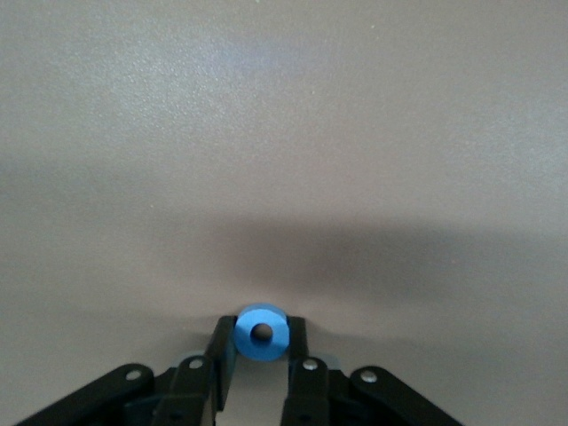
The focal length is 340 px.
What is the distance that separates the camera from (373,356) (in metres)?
0.159

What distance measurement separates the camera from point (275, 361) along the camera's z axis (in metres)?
0.159

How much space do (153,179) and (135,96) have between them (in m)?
0.036

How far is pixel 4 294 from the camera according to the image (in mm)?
156

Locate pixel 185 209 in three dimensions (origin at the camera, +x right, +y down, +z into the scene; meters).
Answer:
(-0.044, -0.002, 0.151)

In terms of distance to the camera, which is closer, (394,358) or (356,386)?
(356,386)

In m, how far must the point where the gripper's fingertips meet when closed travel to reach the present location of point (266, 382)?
0.019

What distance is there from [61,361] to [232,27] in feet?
0.558

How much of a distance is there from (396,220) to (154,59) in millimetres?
124

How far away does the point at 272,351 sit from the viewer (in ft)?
0.490

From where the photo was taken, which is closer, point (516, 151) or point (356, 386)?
point (356, 386)

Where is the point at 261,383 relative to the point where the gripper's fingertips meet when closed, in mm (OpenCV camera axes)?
(-1, 20, -3)

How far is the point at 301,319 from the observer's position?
0.504 ft

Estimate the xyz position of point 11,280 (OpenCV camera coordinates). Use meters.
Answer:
(-0.126, 0.030, 0.155)

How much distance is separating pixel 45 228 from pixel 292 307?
0.116 meters

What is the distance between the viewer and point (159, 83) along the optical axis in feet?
0.474

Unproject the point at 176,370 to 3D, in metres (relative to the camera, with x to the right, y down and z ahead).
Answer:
(-0.038, 0.054, 0.117)

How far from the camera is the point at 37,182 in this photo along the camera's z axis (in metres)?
0.150

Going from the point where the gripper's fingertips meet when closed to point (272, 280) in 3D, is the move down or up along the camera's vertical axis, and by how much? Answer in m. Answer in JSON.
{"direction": "up", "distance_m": 0.030}

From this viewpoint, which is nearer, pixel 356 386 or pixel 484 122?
pixel 356 386

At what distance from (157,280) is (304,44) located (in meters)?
0.121

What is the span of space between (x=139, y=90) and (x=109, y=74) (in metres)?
0.014

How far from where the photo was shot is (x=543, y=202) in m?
0.150

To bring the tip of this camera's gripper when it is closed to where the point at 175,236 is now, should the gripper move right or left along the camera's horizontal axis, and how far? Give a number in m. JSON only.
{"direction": "left", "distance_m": 0.038}

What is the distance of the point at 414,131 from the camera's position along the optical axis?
0.480 feet
